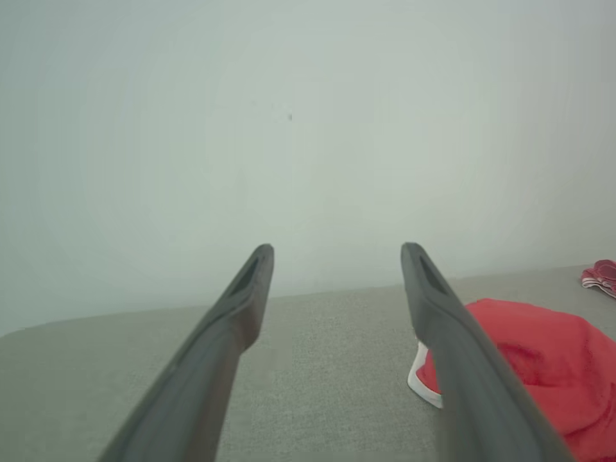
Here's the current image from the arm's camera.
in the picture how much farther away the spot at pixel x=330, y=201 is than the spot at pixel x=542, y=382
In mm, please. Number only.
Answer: 370
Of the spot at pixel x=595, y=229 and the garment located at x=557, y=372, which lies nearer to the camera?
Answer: garment located at x=557, y=372
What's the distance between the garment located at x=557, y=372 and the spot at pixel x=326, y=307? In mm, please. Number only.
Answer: 267
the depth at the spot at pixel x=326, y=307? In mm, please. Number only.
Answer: 421
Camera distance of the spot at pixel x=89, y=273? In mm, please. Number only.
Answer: 555
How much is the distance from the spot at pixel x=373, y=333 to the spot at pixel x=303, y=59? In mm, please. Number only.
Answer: 417
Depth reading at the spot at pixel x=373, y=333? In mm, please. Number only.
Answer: 356
